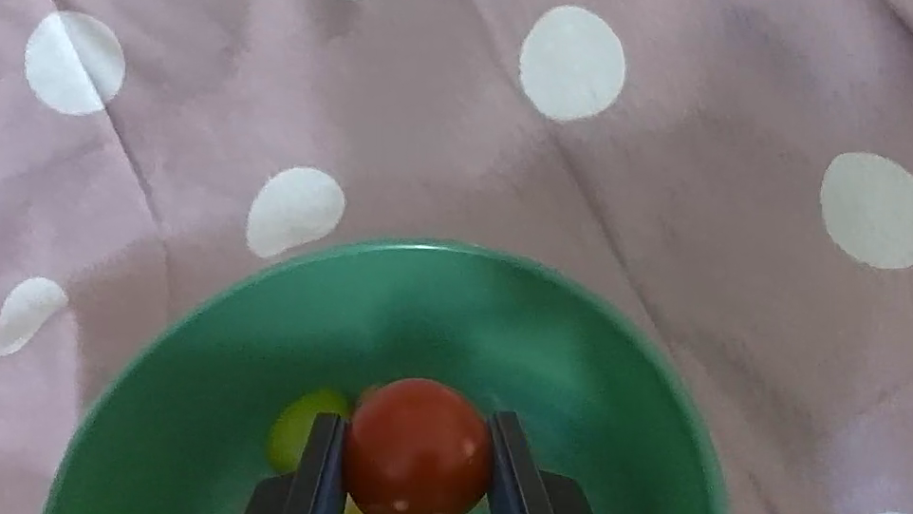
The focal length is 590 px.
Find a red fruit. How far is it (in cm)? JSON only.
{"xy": [419, 447], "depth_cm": 10.2}
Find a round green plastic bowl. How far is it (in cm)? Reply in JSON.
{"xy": [165, 460], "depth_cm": 20.4}
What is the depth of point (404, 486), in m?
0.101
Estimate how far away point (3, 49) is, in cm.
27.7
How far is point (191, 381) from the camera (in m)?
0.210
